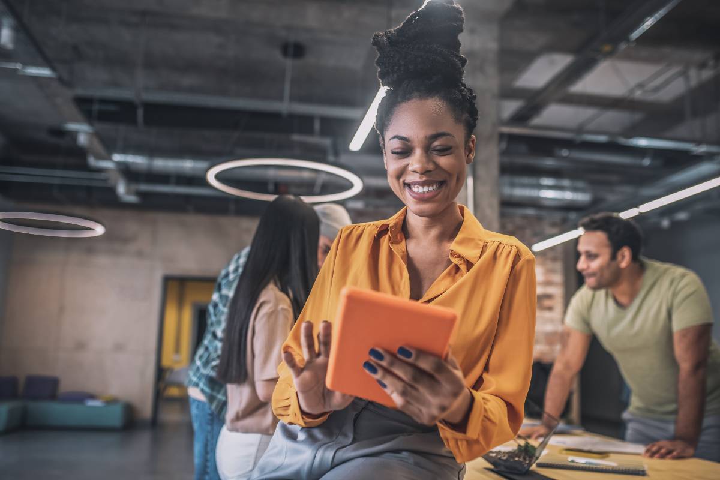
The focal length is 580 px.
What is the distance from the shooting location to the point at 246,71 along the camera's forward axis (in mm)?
7613

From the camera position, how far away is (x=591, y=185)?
1056 centimetres

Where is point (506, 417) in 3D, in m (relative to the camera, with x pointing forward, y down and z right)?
(1.02, 0.31, 0.26)

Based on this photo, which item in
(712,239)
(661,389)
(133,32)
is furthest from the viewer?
(712,239)

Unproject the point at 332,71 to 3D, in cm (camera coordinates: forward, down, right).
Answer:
(752, -220, -36)

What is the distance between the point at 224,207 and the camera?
11.1m

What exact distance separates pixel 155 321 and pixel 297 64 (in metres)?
6.31

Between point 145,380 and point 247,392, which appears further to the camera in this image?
point 145,380

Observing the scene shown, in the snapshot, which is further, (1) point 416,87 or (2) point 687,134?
(2) point 687,134

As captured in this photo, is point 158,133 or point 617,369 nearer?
point 158,133

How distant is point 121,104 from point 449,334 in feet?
24.9

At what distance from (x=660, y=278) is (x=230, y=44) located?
5564 millimetres

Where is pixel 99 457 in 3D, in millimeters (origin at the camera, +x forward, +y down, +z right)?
(7426, 2809, -3359)

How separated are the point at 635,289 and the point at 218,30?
5.27 m

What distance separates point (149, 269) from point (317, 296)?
10952 mm

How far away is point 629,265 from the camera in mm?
3049

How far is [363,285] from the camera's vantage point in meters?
1.18

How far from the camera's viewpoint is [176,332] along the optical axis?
17.0m

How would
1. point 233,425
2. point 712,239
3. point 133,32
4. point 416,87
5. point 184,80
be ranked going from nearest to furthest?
point 416,87, point 233,425, point 133,32, point 184,80, point 712,239

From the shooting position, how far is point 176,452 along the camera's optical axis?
780cm

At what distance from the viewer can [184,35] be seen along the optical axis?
6.64m

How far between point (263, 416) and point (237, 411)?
0.34 ft

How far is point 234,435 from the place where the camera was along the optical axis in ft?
6.97
